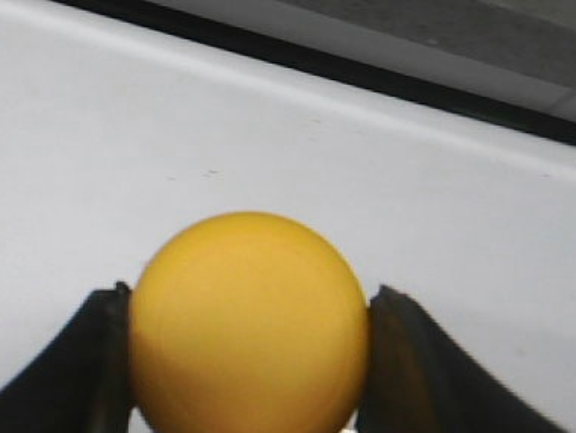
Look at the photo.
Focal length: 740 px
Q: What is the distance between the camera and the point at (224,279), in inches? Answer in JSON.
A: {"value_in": 4.4}
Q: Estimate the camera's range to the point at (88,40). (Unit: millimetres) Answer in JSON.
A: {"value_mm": 355}
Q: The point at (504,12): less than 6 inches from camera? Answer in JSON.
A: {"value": false}
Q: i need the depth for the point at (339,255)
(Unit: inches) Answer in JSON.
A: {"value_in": 4.7}
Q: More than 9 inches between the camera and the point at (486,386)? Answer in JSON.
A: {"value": false}
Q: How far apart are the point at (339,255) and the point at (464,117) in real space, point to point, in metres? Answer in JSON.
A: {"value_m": 0.297}
